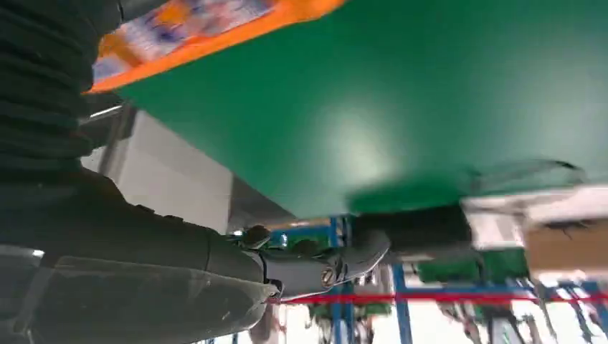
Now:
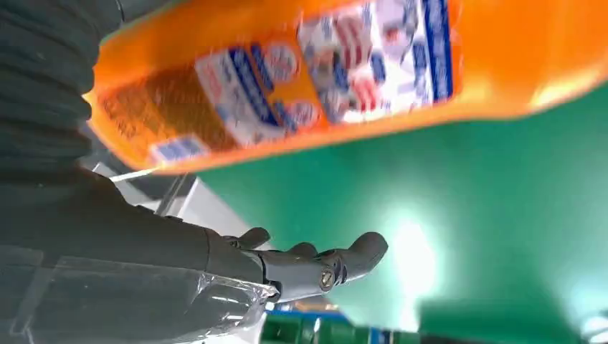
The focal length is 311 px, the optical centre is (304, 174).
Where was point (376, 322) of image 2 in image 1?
[320, 213]
